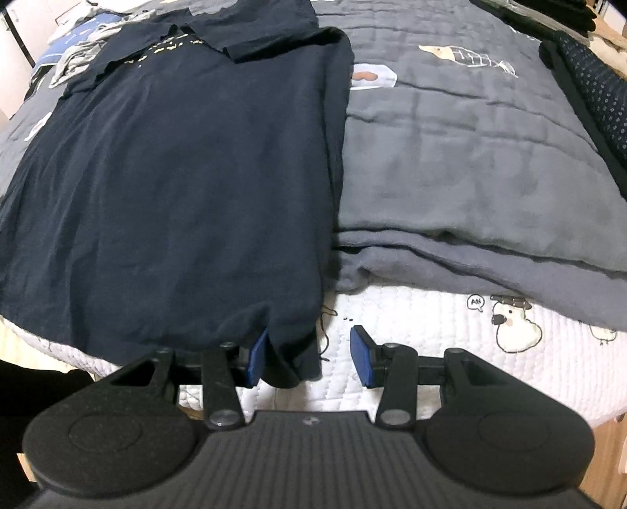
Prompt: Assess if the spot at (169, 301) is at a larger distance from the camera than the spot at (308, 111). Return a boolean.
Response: False

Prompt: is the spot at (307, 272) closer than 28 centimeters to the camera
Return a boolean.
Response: True

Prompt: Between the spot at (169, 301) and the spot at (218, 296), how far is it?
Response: 3.4 centimeters.

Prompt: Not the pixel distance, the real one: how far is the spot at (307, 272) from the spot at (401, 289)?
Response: 6.6 centimeters.

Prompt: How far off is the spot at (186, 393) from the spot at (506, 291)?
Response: 22.7 centimeters.

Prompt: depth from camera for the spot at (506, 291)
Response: 17.2 centimeters.

